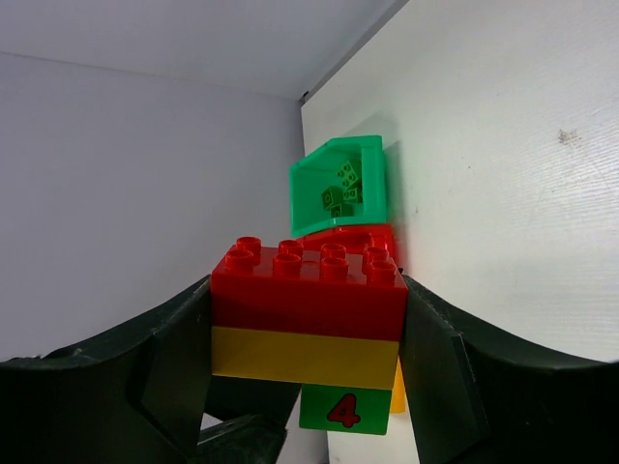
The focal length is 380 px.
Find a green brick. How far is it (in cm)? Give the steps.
Pixel: (362, 408)
Edges: (301, 406), (389, 413)
Size in pixels = √((389 - 301)² + (413 - 406)²) = 88 px
Actual size ≈ 3.0 cm
Distance = focal length · actual size / size in pixels = 380 · 3.0 / 88 = 13.0 cm
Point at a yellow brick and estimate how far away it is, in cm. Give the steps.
Pixel: (338, 362)
Edges: (212, 350), (395, 366)
Size in pixels = √((395 - 212)² + (366 - 350)²) = 184 px
Actual size ≈ 6.1 cm
Distance = focal length · actual size / size in pixels = 380 · 6.1 / 184 = 12.6 cm
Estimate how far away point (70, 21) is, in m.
0.548
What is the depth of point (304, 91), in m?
0.806
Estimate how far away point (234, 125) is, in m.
0.764
